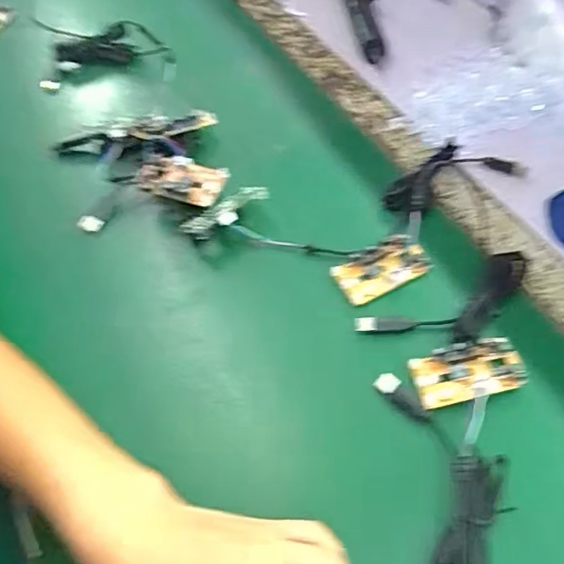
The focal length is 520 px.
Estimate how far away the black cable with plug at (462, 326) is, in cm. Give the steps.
Endpoints: (359, 334), (524, 256)
Actual size ~ 14.9 cm
Size in the image = sqrt((524 - 359)**2 + (334 - 256)**2) = 183 px
Distance from the camera = focal length * actual size / size in the image = 520 * 14.9 / 183 = 42.3 cm
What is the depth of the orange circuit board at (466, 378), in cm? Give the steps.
Endpoints: (413, 386), (521, 359)
Actual size ~ 8.3 cm
Size in the image = sqrt((521 - 413)**2 + (386 - 359)**2) = 111 px
Distance from the camera = focal length * actual size / size in the image = 520 * 8.3 / 111 = 38.9 cm
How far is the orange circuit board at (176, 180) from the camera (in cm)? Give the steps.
Endpoints: (139, 169), (222, 192)
Actual size ~ 8.3 cm
Size in the image = sqrt((222 - 139)**2 + (192 - 169)**2) = 86 px
Distance from the camera = focal length * actual size / size in the image = 520 * 8.3 / 86 = 50.2 cm
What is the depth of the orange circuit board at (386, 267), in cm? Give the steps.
Endpoints: (339, 289), (422, 248)
Actual size ~ 8.1 cm
Size in the image = sqrt((422 - 339)**2 + (289 - 248)**2) = 93 px
Distance from the camera = focal length * actual size / size in the image = 520 * 8.1 / 93 = 45.3 cm
